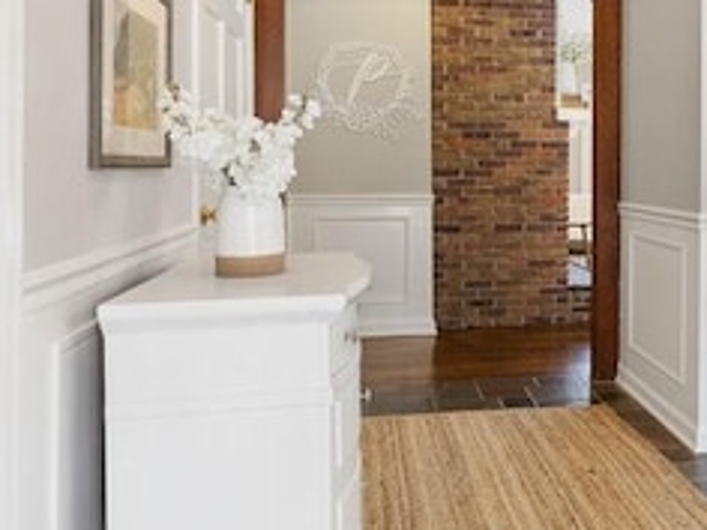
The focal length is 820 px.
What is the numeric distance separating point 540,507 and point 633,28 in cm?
230

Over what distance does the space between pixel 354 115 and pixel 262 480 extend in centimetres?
412

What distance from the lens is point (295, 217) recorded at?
5654 millimetres

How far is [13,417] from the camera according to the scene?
1.47 m

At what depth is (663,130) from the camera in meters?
3.33

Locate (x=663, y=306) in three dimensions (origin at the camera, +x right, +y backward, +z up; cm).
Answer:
(135, -339, -19)

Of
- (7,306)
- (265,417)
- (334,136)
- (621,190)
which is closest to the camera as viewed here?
(7,306)

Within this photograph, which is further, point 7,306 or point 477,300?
point 477,300

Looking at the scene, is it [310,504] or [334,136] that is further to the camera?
[334,136]

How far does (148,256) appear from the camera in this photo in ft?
7.38

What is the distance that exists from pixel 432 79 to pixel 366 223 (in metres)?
1.07

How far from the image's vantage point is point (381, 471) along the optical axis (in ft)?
9.98

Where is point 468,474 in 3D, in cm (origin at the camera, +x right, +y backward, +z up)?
(43, -296, -74)

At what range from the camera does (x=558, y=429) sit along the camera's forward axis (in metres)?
3.37

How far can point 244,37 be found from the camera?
12.4 ft

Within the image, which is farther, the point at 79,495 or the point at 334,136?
the point at 334,136

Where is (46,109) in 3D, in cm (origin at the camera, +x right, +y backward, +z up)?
(-50, -160, 28)

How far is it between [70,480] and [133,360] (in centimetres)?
27

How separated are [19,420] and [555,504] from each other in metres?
1.69

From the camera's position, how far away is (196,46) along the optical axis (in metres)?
2.71

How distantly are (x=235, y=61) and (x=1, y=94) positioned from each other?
227 cm

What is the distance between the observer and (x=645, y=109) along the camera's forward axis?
3541 mm

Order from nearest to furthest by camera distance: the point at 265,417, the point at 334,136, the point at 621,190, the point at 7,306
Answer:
the point at 7,306, the point at 265,417, the point at 621,190, the point at 334,136
